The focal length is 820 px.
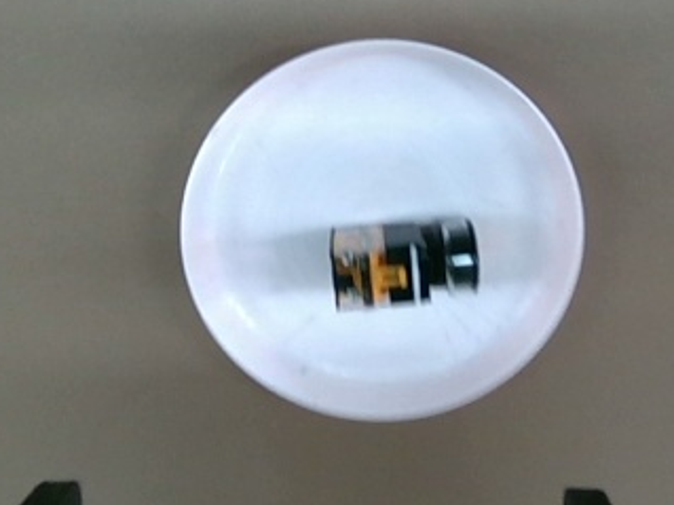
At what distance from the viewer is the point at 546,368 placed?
0.420 m

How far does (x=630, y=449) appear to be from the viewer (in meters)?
0.434

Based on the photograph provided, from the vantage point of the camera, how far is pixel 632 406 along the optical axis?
1.396 feet

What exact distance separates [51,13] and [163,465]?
9.33 inches

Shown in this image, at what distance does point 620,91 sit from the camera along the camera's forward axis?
0.370m

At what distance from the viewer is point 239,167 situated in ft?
1.261

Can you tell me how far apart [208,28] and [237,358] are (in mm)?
156

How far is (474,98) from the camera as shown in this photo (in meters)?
0.368

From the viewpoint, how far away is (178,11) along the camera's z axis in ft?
1.200

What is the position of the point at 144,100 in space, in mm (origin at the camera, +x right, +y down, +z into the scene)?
(-88, -70, 380)

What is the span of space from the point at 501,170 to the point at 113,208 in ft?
0.613

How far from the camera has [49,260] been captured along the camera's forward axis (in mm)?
409

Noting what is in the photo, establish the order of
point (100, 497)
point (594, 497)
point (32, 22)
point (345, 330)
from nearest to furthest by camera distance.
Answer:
point (594, 497) → point (32, 22) → point (345, 330) → point (100, 497)

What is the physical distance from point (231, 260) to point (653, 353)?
0.721 ft

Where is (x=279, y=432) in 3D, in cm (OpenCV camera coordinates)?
(-2.9, 9.4, 43.8)

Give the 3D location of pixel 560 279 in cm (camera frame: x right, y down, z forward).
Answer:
(10.7, 1.3, 38.5)

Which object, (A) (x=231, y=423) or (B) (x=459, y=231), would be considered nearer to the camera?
(B) (x=459, y=231)

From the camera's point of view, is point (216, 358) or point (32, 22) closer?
point (32, 22)

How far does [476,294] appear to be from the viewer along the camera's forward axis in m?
0.405

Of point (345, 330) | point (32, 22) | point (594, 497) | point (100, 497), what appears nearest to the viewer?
point (594, 497)

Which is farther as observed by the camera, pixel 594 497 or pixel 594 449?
pixel 594 449

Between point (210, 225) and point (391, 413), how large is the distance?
0.129 m

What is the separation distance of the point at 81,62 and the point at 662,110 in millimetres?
270
